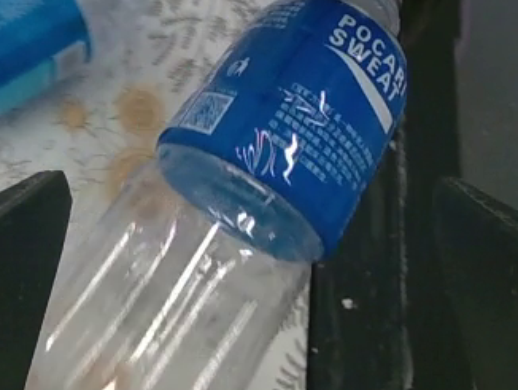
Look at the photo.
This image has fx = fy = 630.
If the left side of the image is trimmed away right up to the gripper, is the Pocari bottle at (173, 300) removed?
1: no
2: yes
Answer: 2: yes
If a perception system reported the Pocari bottle at (173, 300)'s side relative to the gripper in the camera view with left and right swapped by a bug, which side would it report, right or left?
1: left
2: right
Answer: 2: right
